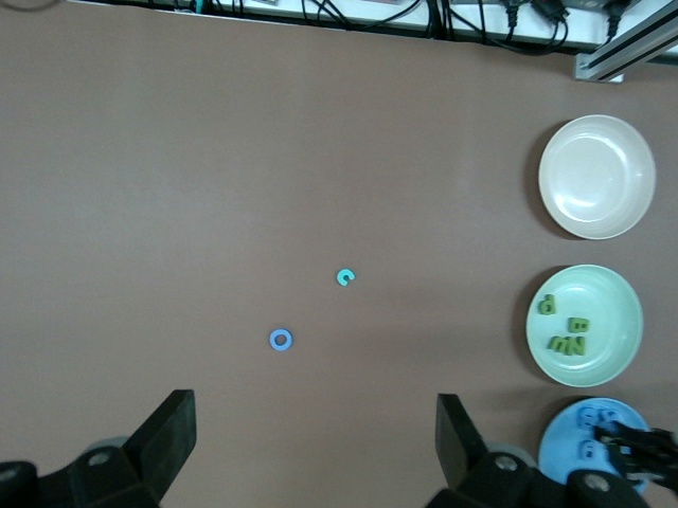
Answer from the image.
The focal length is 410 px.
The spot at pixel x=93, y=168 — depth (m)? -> Roughly 0.592 metres.
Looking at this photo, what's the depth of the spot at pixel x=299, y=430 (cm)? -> Roughly 63.2 centimetres.
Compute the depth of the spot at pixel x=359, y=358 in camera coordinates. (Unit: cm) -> Roughly 64.0 centimetres.
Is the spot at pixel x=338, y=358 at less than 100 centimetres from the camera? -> Yes.
